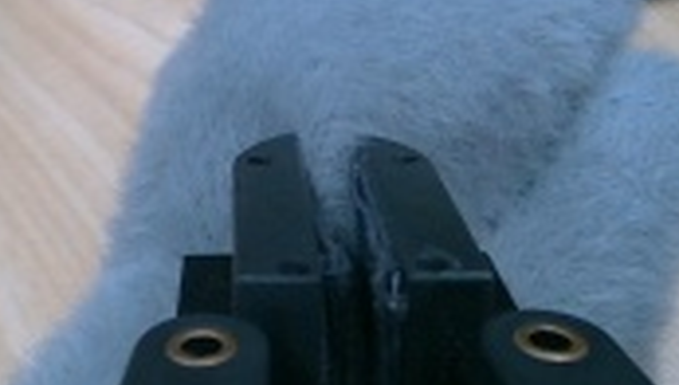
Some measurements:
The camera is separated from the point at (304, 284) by 8 centimetres.
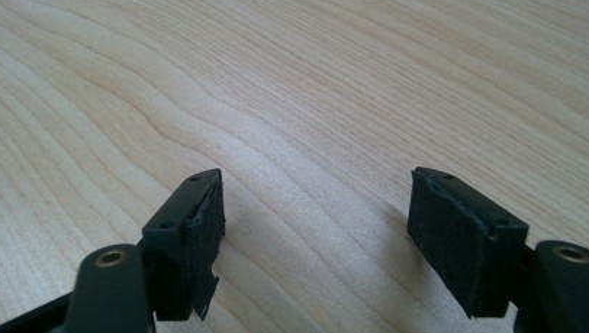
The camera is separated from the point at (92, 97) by 14 centimetres.
